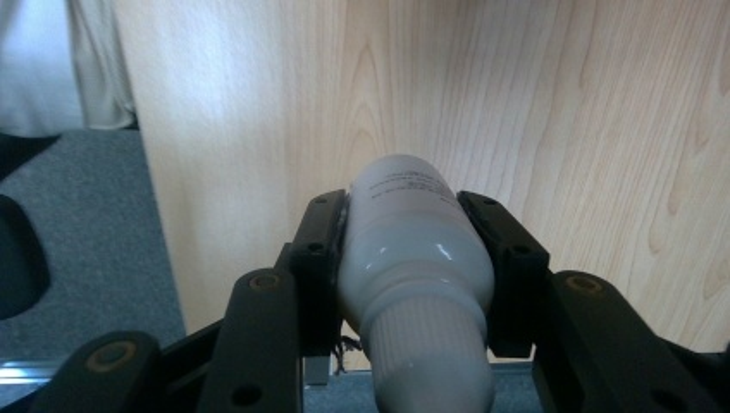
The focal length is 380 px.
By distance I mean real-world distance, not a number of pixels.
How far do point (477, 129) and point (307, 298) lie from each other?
0.183 metres

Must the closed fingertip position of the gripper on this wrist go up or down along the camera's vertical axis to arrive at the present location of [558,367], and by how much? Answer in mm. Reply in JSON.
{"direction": "down", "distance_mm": 22}

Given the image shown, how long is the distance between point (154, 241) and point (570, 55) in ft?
2.832

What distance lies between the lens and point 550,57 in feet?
0.696

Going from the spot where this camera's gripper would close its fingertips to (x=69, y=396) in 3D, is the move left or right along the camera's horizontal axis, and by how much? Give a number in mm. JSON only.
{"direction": "left", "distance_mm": 47}

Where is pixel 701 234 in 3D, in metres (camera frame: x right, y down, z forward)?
(0.252, 0.022, 0.277)

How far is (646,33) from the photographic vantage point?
0.211 meters

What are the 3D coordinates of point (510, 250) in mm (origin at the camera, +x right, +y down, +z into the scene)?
(30, 9, 76)

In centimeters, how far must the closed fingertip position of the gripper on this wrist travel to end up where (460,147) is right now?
13.6

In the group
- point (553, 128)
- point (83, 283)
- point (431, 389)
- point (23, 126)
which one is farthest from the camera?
point (83, 283)

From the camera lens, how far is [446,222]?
0.250 feet

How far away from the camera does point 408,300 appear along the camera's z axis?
66 mm

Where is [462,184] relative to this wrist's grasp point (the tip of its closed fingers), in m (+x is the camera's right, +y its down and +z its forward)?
(0.054, -0.020, 0.130)

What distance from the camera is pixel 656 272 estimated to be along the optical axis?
0.952 ft

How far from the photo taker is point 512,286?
0.075m

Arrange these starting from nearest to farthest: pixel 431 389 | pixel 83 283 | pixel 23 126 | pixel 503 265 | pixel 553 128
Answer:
pixel 431 389
pixel 503 265
pixel 553 128
pixel 23 126
pixel 83 283

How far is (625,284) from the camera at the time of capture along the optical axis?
0.961ft

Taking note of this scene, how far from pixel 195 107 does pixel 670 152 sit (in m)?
0.299

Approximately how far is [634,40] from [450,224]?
0.216 m

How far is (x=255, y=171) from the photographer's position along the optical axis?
226 mm

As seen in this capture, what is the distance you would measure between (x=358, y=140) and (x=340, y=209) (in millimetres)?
131

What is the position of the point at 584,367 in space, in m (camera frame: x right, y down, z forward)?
(0.033, 0.024, 0.055)

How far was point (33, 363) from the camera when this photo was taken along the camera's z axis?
0.957m

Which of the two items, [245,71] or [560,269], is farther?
[560,269]

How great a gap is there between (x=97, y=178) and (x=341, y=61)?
0.767 meters

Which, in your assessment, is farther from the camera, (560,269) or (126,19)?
(560,269)
